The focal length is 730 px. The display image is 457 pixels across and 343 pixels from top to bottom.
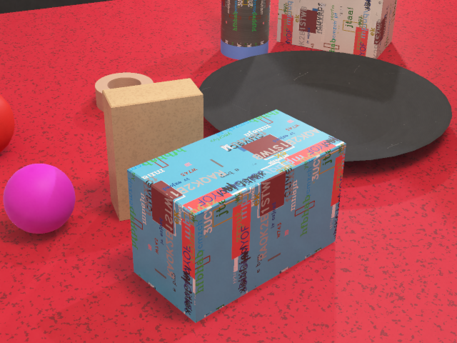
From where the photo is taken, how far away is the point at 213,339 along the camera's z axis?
43.1 centimetres

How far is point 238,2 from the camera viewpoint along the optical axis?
764 millimetres

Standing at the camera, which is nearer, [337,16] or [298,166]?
[298,166]

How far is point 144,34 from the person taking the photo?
857 mm

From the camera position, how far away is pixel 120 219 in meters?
0.531

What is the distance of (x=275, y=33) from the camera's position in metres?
0.866

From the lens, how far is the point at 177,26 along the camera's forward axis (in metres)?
0.882

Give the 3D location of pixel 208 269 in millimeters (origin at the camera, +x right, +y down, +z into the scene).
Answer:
(-12, 58, 429)

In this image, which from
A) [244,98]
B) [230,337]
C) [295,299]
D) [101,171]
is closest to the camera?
[230,337]

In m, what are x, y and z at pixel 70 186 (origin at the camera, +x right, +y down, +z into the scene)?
(-0.110, 0.010, 0.508)

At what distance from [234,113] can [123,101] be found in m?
0.188

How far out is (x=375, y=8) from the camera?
77.2 centimetres

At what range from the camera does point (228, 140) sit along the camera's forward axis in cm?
47.4

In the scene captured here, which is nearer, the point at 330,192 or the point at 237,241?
the point at 237,241

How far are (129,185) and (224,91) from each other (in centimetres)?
26.9

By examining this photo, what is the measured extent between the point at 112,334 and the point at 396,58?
0.503 metres

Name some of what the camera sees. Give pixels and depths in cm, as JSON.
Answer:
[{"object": "ball", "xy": [38, 198], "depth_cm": 48.9}, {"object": "plate", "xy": [332, 99], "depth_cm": 70.4}]

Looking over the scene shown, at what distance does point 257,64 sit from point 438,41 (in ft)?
0.799
